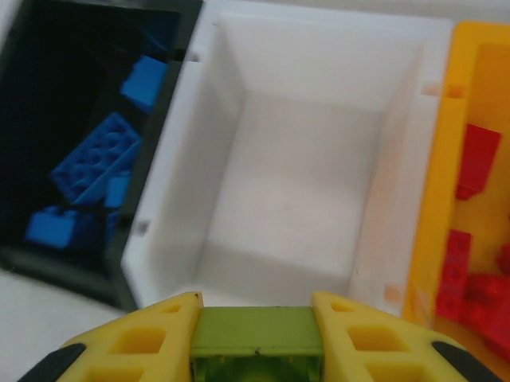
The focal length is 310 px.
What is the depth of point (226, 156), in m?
0.22
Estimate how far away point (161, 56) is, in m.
0.21
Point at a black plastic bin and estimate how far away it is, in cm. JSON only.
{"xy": [69, 53], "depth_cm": 21.0}
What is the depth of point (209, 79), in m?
0.16
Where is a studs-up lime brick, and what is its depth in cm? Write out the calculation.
Location: (241, 344)
Endpoints: (191, 344), (322, 344)
Size in pixels = 322 − 191 = 131 px
Real size ≈ 2.8 cm
Depth = focal length × real size ÷ size in pixels = 310 × 2.8 ÷ 131 = 6.6 cm
